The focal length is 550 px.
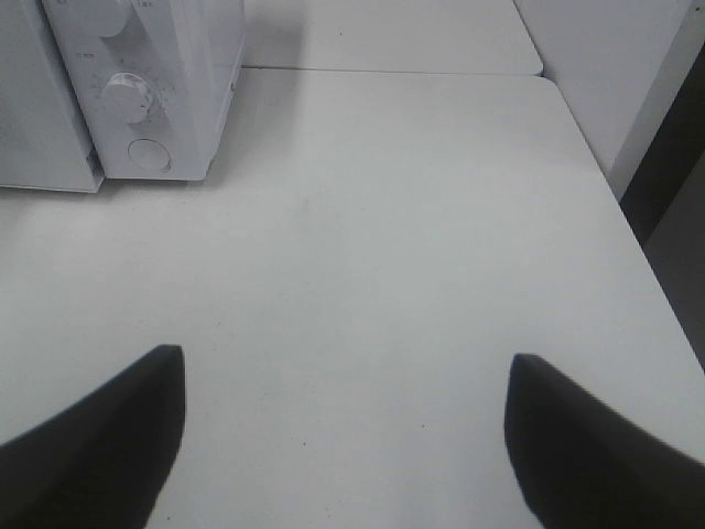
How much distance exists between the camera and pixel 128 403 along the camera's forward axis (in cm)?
8.5

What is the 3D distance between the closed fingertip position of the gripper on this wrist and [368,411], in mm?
271

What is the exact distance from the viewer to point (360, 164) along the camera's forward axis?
0.56 metres

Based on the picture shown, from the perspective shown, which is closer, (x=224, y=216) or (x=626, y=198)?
(x=224, y=216)

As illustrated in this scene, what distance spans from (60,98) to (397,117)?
33.7 cm

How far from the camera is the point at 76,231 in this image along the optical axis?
489mm

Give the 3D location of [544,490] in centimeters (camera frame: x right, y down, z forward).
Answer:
(3.7, 4.8, 10.7)

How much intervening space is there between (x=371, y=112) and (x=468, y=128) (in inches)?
4.35

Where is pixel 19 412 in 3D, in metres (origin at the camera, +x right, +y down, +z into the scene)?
(-0.224, 0.113, 0.373)

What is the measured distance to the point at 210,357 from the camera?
15.91 inches

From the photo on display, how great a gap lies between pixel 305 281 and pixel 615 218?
0.30 m

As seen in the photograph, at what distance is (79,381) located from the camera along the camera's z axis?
0.39m

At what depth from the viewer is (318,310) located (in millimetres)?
436

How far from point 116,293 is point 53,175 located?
15.5cm

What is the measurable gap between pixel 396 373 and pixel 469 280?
0.11 m

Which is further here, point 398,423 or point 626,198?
point 626,198

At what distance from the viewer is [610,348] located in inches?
16.52

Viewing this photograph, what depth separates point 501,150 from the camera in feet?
1.93

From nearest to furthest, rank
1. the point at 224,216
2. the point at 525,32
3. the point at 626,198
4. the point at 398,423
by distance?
the point at 398,423, the point at 224,216, the point at 626,198, the point at 525,32

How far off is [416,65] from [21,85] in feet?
1.47

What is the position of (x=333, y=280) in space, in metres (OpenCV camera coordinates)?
(-0.016, 0.030, 0.457)

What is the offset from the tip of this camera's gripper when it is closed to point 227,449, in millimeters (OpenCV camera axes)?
(-81, 102, 238)

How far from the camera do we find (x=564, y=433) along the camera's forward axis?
0.10 m

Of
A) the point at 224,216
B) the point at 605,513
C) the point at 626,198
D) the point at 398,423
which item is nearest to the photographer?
the point at 605,513

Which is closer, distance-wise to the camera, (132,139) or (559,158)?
(132,139)

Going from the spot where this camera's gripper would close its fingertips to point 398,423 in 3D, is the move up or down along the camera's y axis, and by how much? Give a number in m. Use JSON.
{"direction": "down", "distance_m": 0.090}

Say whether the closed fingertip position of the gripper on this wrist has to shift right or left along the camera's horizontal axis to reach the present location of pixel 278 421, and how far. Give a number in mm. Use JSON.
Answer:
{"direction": "left", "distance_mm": 50}
